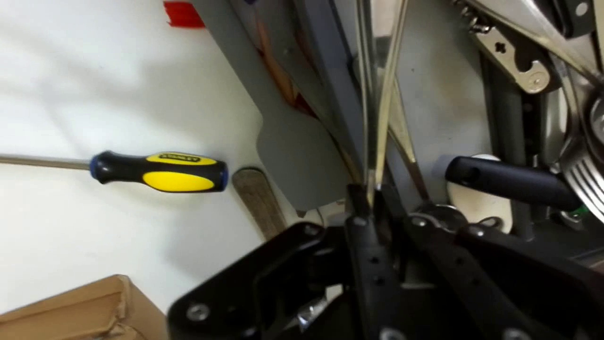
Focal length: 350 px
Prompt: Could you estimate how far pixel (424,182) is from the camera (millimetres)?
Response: 275 millimetres

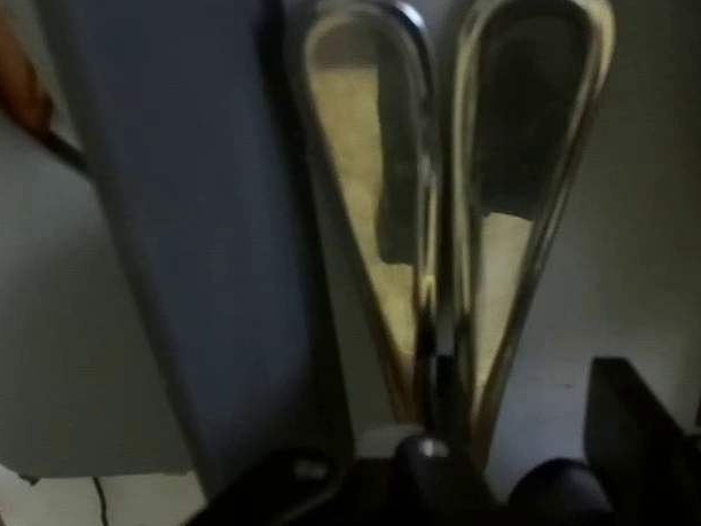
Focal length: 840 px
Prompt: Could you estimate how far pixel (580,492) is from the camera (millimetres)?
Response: 177 millimetres

